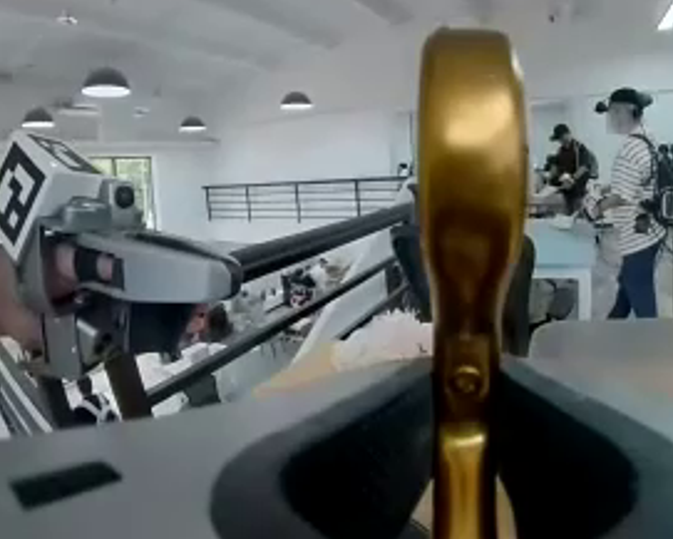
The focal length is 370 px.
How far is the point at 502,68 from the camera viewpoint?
68 mm

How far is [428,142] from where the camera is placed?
0.251 feet

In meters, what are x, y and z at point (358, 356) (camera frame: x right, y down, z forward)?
(0.022, 0.096, 0.430)

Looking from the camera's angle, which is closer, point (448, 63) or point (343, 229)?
point (448, 63)

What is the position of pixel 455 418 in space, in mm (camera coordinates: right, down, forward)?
(26, 37, 87)

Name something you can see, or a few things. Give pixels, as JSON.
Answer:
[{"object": "gold hanger", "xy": [473, 197]}]

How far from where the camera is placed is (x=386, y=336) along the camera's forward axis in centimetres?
42.3

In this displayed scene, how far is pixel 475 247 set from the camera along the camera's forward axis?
0.078 meters

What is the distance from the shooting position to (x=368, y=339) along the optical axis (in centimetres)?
43.1

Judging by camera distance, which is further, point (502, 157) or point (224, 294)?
point (224, 294)

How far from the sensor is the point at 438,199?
78mm

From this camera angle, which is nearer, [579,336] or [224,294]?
[224,294]

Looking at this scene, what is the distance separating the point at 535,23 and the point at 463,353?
612.1cm

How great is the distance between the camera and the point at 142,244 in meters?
0.260

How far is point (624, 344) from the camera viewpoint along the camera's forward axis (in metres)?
0.419

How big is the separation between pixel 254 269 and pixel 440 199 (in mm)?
1021

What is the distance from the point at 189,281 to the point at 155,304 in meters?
0.064

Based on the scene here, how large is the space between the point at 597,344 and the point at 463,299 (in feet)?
1.604
